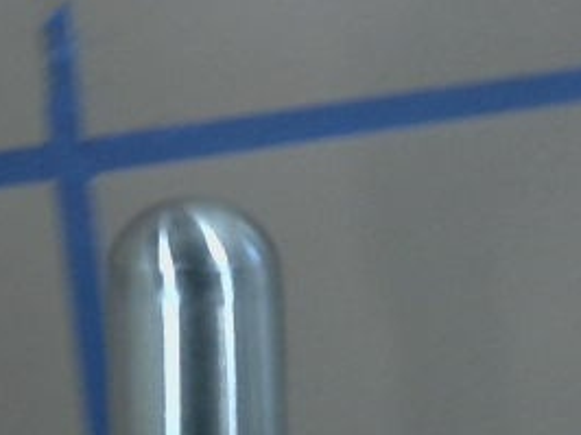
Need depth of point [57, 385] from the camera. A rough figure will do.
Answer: Roughly 26 cm.
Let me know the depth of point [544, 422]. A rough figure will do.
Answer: Roughly 30 cm.
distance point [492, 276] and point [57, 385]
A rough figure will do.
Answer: Roughly 12 cm.
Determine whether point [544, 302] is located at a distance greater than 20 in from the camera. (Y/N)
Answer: N.
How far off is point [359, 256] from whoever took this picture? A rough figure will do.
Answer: Roughly 28 cm.
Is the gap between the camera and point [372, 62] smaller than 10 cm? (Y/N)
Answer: N.
